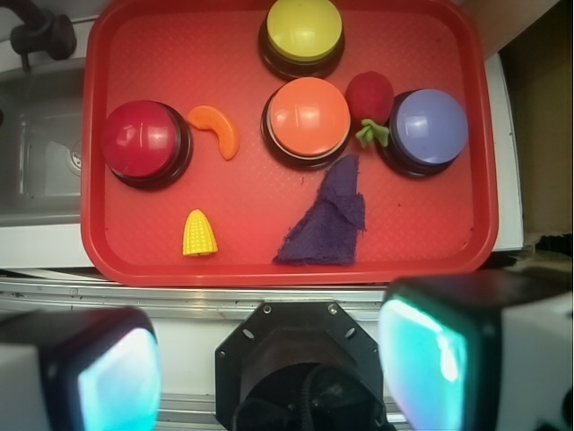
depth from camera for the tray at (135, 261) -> About 11.3 in from the camera.
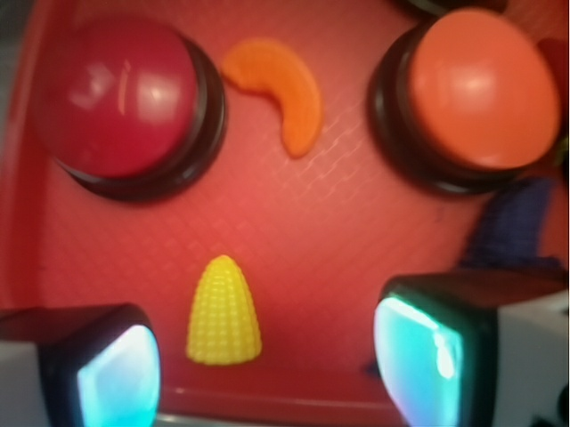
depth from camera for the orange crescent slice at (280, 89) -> About 5.3 in from the camera.
